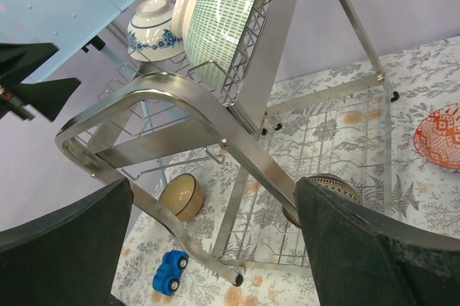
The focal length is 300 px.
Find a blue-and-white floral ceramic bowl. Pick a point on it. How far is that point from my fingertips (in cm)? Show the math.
Where the fingertips would meet: pixel (212, 182), depth ≈ 14.9 cm
Blue-and-white floral ceramic bowl: pixel (154, 45), depth ≈ 42.4 cm
Forward = object depth - fingertip depth = 42.4 - 14.9 = 27.5 cm
Right of the fingertips ≈ -8.5 cm
Down from the fingertips ≈ -16.3 cm
Straight-line distance = √(forward² + right² + down²) = √(27.5² + (-8.5)² + (-16.3)²) = 33.1 cm
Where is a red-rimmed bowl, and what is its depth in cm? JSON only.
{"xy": [457, 133], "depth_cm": 43.8}
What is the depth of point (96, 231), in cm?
10.4
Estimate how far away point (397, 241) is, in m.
0.07
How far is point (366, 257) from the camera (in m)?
0.08
